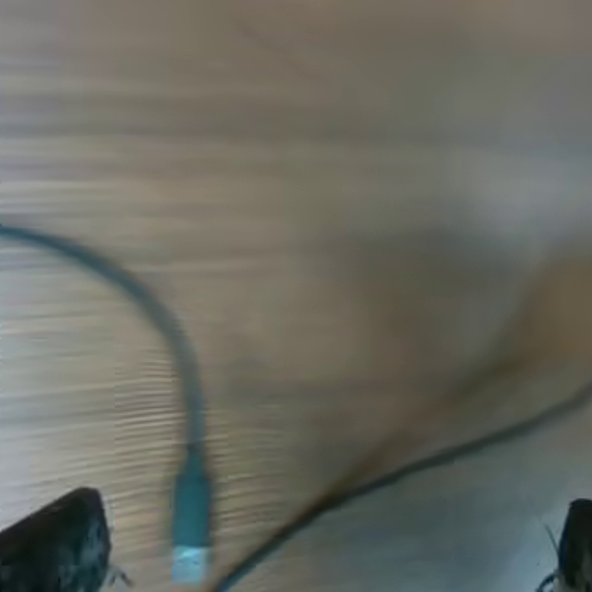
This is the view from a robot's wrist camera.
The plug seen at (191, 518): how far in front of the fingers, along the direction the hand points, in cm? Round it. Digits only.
9
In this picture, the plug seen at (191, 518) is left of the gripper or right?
left
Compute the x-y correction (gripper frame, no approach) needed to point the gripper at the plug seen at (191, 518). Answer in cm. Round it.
left by 6, down by 9
